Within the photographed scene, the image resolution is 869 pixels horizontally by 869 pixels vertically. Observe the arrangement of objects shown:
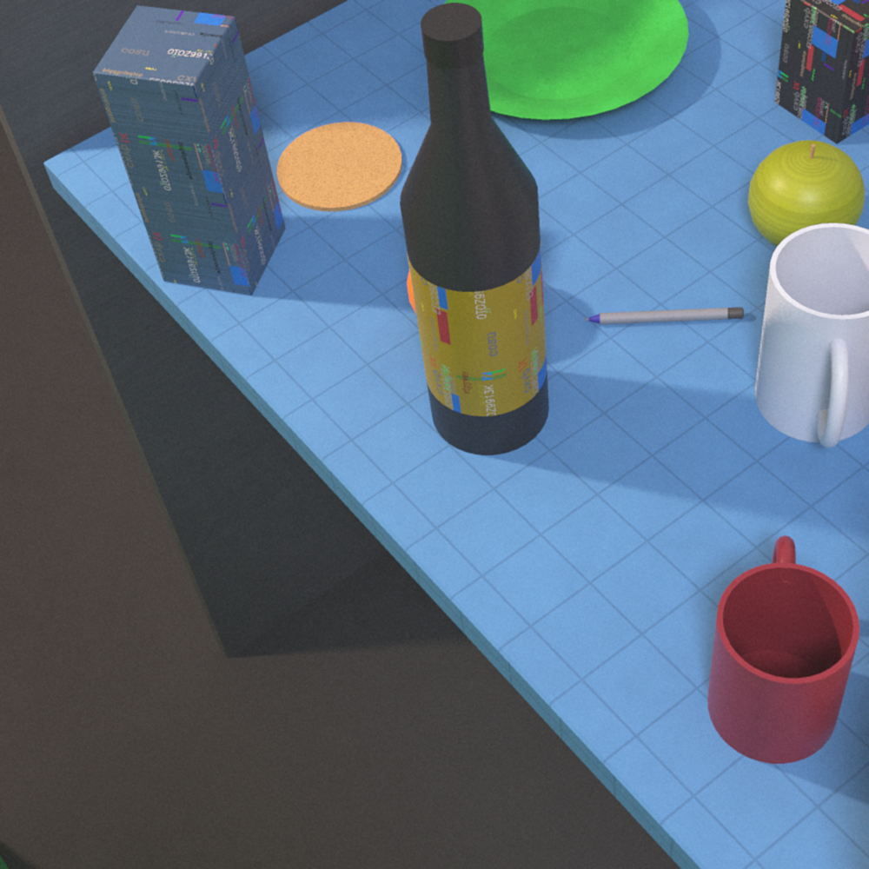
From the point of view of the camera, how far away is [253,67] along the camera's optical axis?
47.04 inches

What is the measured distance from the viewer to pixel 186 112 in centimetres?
91.1

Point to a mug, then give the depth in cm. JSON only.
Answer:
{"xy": [816, 339], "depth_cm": 84.4}

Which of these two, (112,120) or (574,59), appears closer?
(112,120)

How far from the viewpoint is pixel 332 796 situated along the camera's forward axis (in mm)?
1656

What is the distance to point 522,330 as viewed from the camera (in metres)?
0.854

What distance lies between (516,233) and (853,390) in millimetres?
236

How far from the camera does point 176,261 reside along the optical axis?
1.031m

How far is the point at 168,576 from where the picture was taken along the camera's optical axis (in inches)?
73.17

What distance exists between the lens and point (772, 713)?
0.746 meters

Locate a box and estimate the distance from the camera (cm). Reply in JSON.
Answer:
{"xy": [193, 146], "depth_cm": 93.4}

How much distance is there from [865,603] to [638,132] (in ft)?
1.393

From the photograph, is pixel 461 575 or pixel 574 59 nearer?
pixel 461 575

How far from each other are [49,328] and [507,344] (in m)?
1.425

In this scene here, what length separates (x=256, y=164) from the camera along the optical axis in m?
1.004

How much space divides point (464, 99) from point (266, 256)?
0.341 metres

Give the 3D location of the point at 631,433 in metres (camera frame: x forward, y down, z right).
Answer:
(0.933, -0.001, 0.124)

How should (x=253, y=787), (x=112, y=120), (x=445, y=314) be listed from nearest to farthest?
(x=445, y=314) < (x=112, y=120) < (x=253, y=787)

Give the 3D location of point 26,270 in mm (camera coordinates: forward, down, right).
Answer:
(2221, -246, -612)
